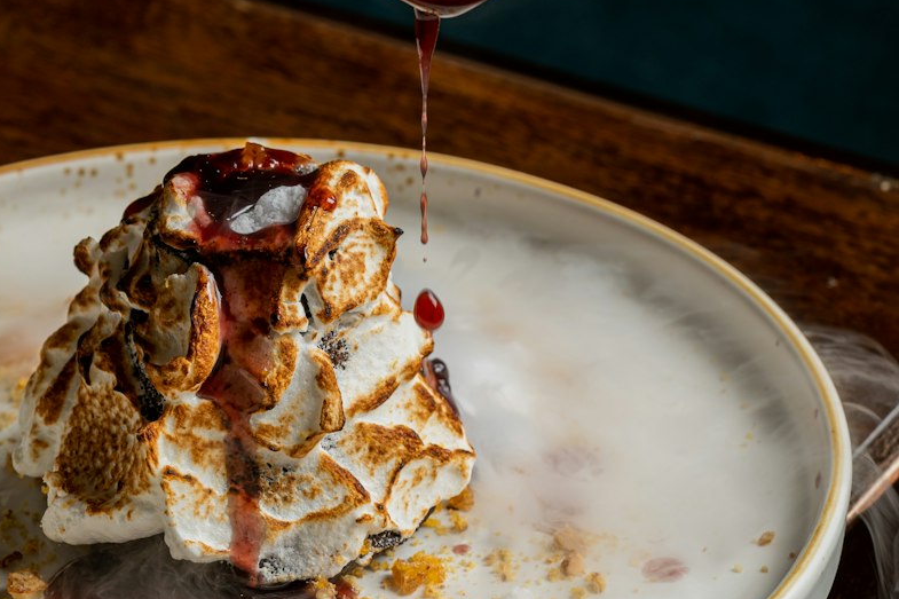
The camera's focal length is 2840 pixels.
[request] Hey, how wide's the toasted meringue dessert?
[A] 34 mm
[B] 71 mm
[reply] [B]
